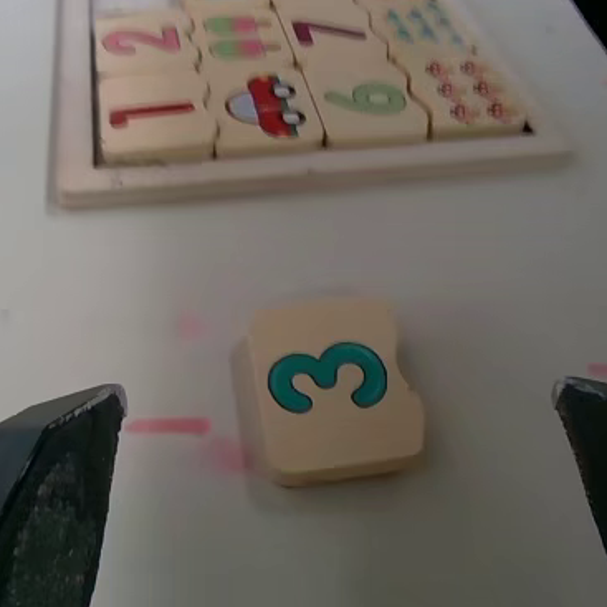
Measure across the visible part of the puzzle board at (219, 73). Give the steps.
Real span ≈ 13.6 cm
Opposite edges: (57, 73), (515, 73)
Span in pixels = 515 - 57 = 458 px
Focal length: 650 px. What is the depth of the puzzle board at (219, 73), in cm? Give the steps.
Depth = focal length · real span / span in pixels = 650 · 13.6 / 458 = 19.3 cm
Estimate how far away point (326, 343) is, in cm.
12.7
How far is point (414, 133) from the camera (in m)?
0.17
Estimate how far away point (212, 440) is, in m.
0.12
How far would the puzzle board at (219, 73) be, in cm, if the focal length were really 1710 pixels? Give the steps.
Depth = focal length · real span / span in pixels = 1710 · 13.6 / 458 = 50.8 cm
